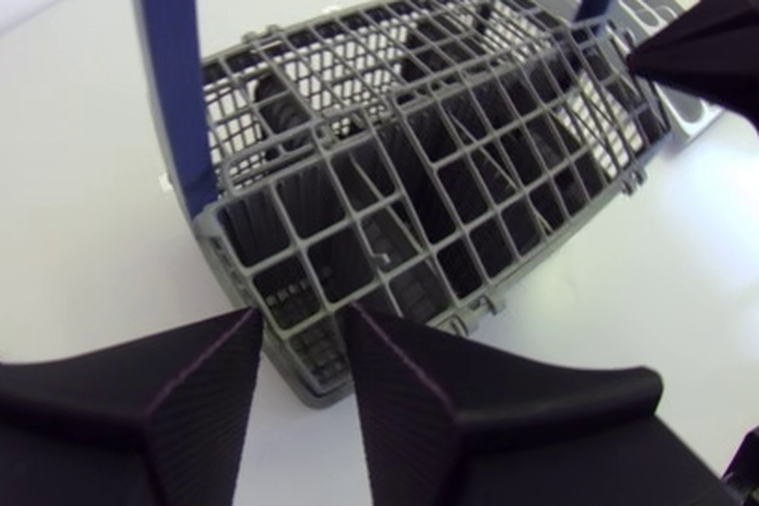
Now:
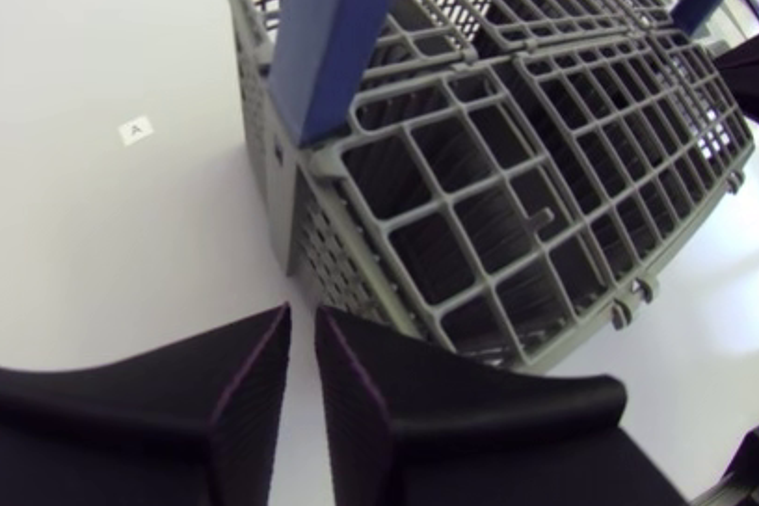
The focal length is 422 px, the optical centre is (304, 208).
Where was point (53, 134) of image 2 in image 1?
[103, 183]
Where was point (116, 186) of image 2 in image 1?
[156, 224]
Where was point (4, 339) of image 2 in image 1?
[62, 344]
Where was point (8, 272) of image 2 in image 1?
[67, 292]
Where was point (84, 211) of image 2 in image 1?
[131, 243]
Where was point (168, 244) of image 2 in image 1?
[198, 269]
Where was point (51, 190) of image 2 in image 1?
[103, 228]
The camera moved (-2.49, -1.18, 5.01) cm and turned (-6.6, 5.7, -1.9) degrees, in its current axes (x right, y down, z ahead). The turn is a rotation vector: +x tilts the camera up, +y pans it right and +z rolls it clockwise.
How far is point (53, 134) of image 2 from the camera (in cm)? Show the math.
Same point in image 1: (103, 183)
Lens distortion: too large to triangulate
Depth: about 21.8 cm
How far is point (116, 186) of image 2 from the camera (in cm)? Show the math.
Same point in image 1: (156, 224)
Lens distortion: too large to triangulate
Depth: about 20.9 cm
